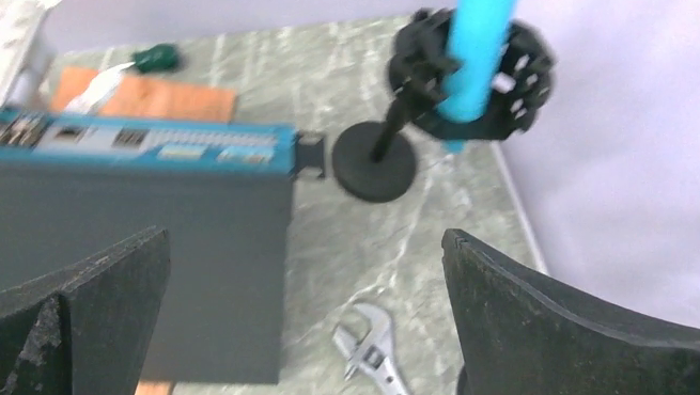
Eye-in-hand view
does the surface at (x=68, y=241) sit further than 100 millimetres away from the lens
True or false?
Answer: True.
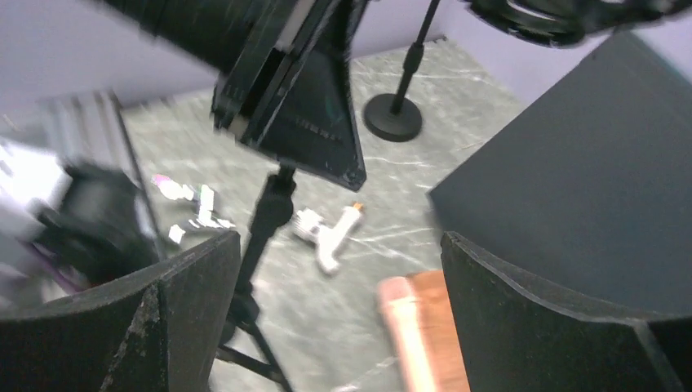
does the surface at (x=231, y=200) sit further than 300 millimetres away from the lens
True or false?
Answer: True.
